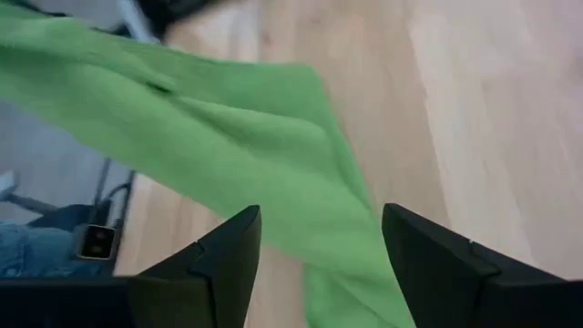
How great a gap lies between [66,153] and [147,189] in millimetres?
2592

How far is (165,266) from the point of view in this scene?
0.06 m

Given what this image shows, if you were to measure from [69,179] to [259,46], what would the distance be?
2458 millimetres

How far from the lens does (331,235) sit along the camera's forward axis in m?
0.26

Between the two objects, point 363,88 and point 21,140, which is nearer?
point 363,88

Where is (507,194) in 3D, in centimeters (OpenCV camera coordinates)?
(16.4, 2.1, 22.3)

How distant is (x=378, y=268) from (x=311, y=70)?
0.782ft

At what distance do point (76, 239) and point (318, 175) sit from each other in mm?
337

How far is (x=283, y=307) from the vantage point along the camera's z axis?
27.5 cm

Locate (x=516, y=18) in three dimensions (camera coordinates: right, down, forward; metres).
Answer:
(0.206, -0.135, 0.268)

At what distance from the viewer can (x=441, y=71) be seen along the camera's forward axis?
11.22 inches

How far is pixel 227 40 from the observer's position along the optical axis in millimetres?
480

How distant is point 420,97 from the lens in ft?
0.94

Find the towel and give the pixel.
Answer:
(228, 137)

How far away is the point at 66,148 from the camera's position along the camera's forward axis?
2.47 meters

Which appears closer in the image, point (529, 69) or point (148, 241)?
point (529, 69)

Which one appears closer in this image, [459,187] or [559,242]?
[559,242]

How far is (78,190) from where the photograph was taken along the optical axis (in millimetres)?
2115
